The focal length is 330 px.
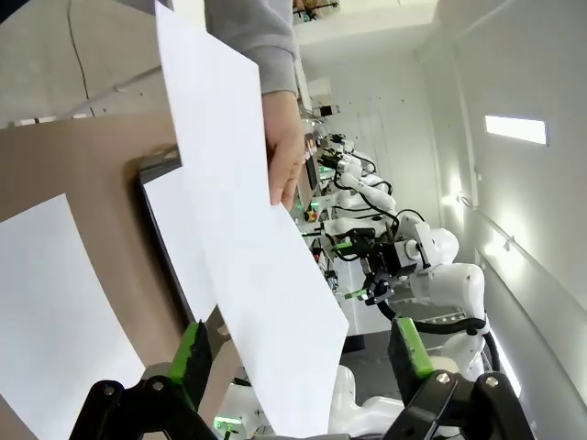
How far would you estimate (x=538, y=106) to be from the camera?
1.947m

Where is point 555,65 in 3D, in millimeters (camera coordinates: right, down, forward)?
(1826, -1093, 1579)

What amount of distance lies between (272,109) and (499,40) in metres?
3.052

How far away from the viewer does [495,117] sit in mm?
2685

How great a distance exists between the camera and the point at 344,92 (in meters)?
4.361

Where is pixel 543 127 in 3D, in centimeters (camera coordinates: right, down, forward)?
(191.7, -72.6, 194.0)

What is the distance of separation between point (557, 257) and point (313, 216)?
2068 mm

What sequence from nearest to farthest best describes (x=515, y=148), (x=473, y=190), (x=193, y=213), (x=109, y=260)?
1. (x=109, y=260)
2. (x=193, y=213)
3. (x=515, y=148)
4. (x=473, y=190)

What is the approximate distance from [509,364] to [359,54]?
430.1cm

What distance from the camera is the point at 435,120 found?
4.374 m

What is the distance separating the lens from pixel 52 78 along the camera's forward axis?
1.161 metres

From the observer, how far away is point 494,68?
8.005ft

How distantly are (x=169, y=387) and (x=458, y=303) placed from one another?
682 mm

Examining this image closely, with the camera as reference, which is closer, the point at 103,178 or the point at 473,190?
the point at 103,178

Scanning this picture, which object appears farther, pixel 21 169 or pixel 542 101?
pixel 542 101

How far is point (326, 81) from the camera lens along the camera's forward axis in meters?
4.169

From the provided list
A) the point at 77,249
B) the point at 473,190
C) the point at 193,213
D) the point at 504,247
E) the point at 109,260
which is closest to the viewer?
the point at 77,249

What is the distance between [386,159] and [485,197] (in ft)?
5.495

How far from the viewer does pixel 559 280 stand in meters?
2.015

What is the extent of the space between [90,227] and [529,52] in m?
2.864

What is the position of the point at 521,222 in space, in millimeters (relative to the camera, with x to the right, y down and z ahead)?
(2154, -6, 2601)

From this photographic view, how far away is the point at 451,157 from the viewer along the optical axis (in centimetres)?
409.1

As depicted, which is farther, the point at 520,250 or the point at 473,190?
the point at 473,190
